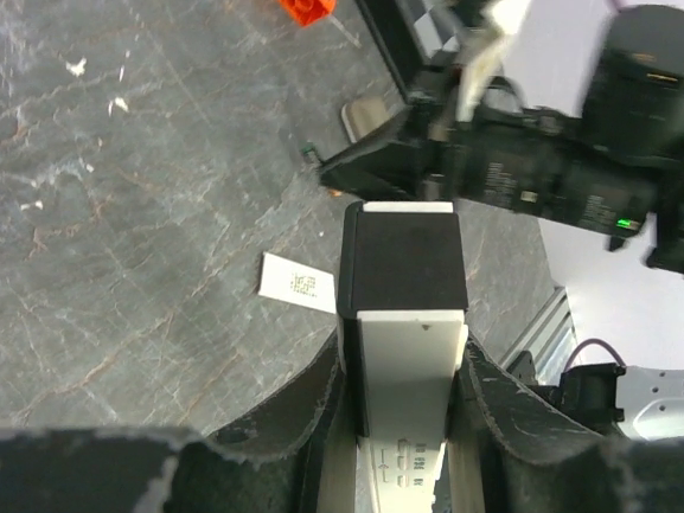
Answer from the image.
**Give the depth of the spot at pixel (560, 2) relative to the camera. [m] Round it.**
0.68 m, roughly.

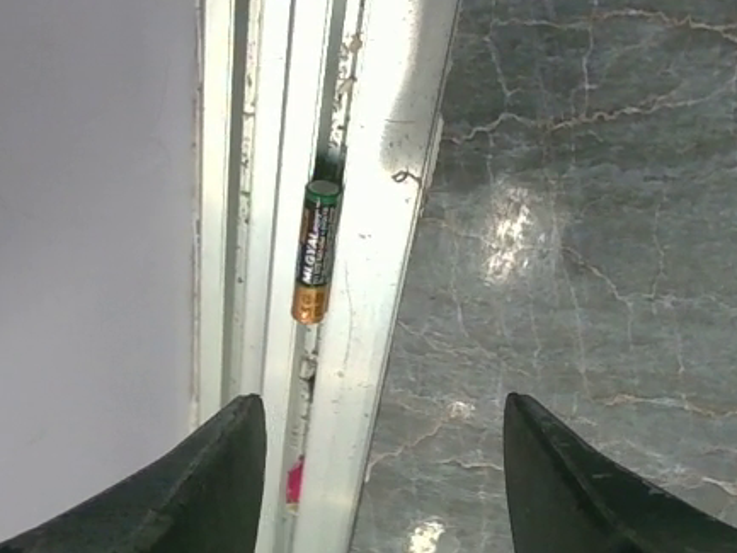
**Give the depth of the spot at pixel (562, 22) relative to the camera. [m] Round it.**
0.14 m, roughly.

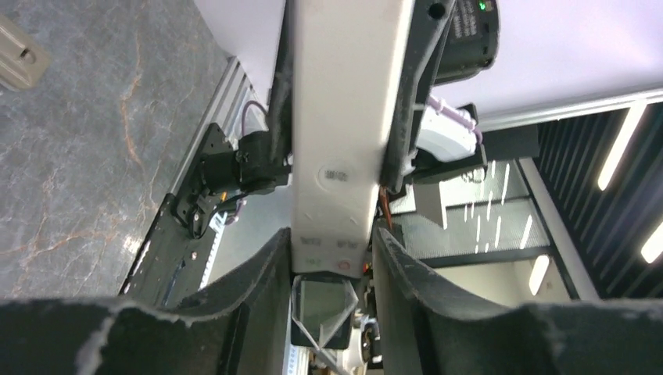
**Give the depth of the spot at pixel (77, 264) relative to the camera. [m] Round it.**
0.32 m, roughly.

